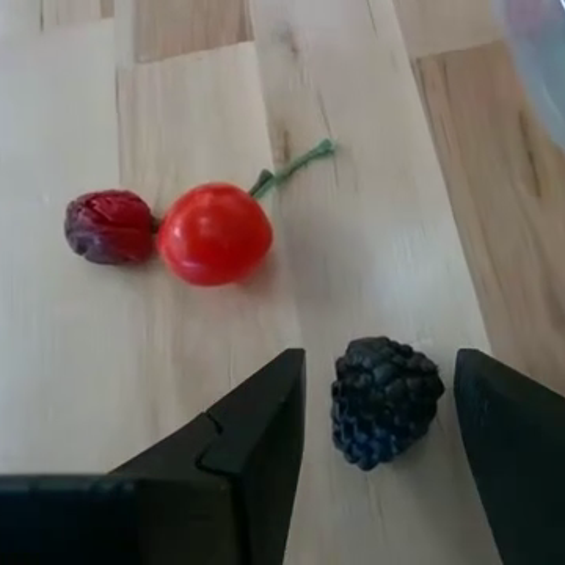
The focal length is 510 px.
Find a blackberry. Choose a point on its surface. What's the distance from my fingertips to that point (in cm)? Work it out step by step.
Where the fingertips would meet: at (391, 375), depth ≈ 11.0 cm
Blackberry: at (388, 390), depth ≈ 9.8 cm
Ahead = object depth − fingertip depth = 9.8 − 11.0 = -1.2 cm
Right of the fingertips ≈ -0.2 cm
Down from the fingertips ≈ 0.1 cm
Total distance = √(ahead² + right² + down²) = √((-1.2)² + (-0.2)² + 0.1²) = 1.2 cm
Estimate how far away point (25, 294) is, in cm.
13.6
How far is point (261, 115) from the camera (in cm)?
14.6
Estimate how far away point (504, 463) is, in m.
0.082
